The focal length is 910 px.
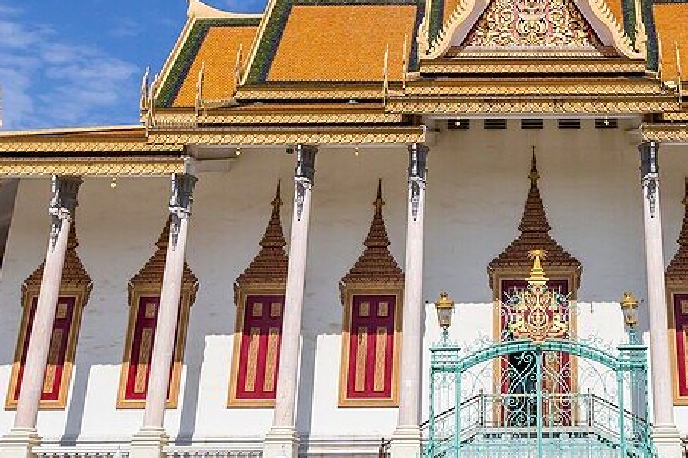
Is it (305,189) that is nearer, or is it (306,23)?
(305,189)

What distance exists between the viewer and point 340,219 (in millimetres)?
18433

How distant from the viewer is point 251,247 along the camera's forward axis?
1875 cm

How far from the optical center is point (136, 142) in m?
17.7

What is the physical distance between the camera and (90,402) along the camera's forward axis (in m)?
18.6

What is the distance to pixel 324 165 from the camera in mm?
18732

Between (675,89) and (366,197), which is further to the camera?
(366,197)

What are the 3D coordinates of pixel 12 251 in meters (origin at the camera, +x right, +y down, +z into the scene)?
(-6.37, 0.34, 20.03)

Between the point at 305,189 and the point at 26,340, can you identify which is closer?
the point at 305,189

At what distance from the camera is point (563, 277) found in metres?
17.1

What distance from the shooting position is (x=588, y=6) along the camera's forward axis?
53.4 ft

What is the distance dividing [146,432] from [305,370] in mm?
3088

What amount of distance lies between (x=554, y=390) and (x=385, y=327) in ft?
12.2

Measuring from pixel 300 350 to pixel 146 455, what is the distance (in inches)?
125

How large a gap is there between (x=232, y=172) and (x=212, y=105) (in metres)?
1.97

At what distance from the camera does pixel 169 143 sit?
56.1 ft

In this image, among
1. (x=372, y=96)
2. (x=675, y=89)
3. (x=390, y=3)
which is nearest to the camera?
(x=675, y=89)

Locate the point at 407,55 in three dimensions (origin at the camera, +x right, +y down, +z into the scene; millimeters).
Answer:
(1319, -3688, 19338)

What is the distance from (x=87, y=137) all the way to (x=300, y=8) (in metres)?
6.08

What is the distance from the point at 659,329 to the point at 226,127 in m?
8.30

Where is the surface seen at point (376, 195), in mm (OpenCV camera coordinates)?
(667, -675, 18355)

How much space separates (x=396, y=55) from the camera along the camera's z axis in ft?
65.2

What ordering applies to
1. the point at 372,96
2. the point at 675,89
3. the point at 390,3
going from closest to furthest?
the point at 675,89 < the point at 372,96 < the point at 390,3
